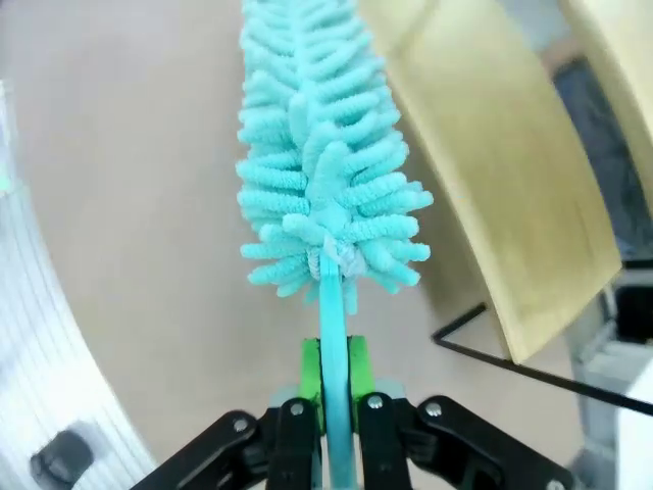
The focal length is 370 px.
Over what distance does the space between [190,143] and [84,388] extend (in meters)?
1.093

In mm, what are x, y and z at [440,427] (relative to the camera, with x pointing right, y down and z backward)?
(30, 47, -88)

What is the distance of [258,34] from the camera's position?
148 millimetres

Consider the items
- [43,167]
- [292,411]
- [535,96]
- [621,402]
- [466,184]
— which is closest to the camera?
[292,411]

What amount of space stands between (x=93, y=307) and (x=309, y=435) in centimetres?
38.4

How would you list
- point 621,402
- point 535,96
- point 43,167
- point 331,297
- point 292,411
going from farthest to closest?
point 43,167, point 535,96, point 621,402, point 331,297, point 292,411

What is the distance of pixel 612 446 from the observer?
26.00 inches

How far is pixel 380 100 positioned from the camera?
0.462 feet

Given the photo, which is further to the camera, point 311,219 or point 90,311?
point 90,311

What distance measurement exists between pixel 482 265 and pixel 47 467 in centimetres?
64.1

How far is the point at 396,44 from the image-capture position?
278mm

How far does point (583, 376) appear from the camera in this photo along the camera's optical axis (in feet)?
4.989

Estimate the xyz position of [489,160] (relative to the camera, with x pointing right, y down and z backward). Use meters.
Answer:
(0.139, -0.078, -0.289)

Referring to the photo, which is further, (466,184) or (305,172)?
(466,184)

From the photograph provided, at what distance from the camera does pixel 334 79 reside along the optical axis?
14.0 cm

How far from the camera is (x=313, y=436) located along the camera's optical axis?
0.290 ft

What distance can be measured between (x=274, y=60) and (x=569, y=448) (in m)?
0.719

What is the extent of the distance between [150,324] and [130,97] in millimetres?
276

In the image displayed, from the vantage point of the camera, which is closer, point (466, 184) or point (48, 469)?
point (466, 184)

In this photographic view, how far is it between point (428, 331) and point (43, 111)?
1.902ft

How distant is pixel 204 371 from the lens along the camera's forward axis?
387mm

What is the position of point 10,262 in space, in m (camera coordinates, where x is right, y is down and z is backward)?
(-1.143, 0.041, -0.974)

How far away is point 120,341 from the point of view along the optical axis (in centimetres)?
36.9
